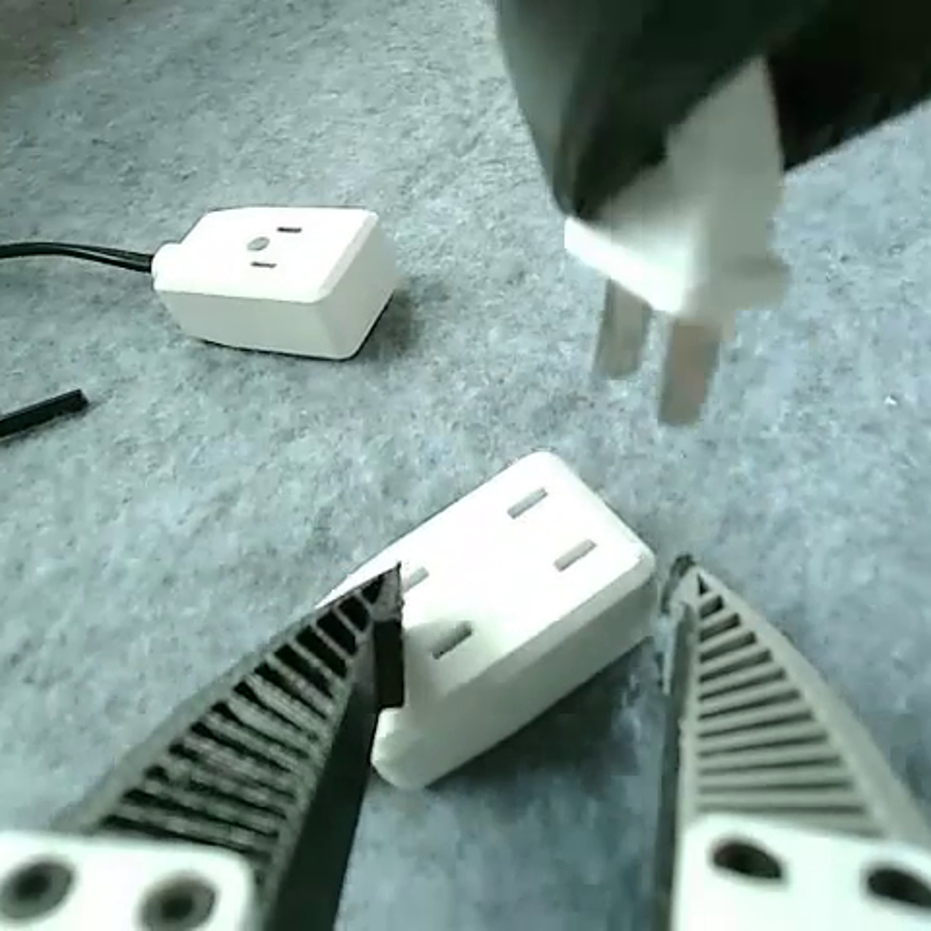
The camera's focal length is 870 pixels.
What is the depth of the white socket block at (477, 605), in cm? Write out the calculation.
Physical span: about 3.3 cm
Opposite edges: (423, 524), (545, 708)
Span in pixels = sqrt((545 - 423)^2 + (708 - 524)^2) = 221 px
Distance from the camera = focal length * physical span / span in pixels = 870 * 3.3 / 221 = 13.0 cm
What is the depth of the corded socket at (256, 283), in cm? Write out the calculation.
Physical span: about 5.3 cm
Opposite edges: (156, 283), (396, 283)
Span in pixels = 396 - 156 = 240 px
Distance from the camera = focal length * physical span / span in pixels = 870 * 5.3 / 240 = 19.2 cm
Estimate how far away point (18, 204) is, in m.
0.272
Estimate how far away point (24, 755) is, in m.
0.144
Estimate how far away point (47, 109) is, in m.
0.313
